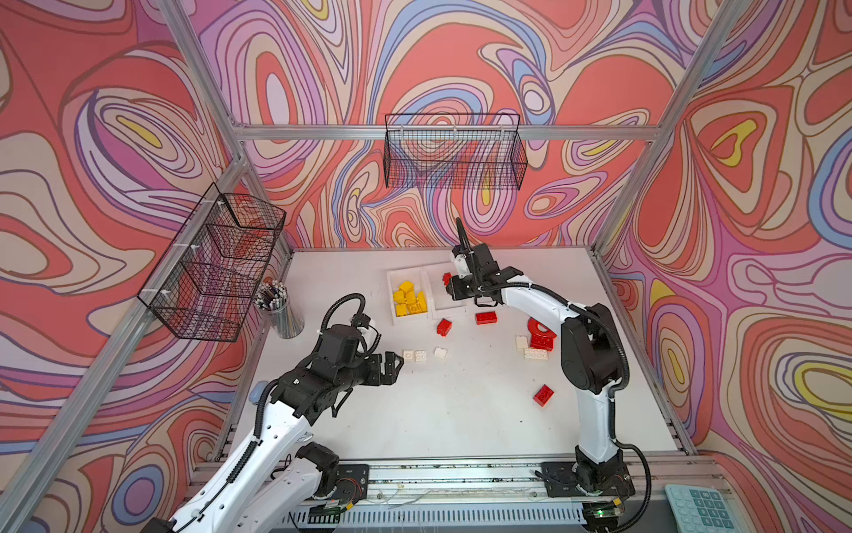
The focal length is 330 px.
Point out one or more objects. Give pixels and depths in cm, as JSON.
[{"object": "teal calculator", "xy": [705, 510], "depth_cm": 69.7}, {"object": "clear cup of pens", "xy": [272, 298], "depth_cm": 88.5}]
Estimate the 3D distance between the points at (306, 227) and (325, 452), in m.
0.81
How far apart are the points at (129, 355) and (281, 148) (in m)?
0.67
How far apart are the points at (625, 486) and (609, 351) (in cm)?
40.8
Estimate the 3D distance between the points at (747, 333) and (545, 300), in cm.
45.9
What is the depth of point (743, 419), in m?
0.69
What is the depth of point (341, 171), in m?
1.05
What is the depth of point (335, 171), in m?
1.04
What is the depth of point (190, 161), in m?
0.78
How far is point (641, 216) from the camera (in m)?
1.06
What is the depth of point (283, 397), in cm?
50.3
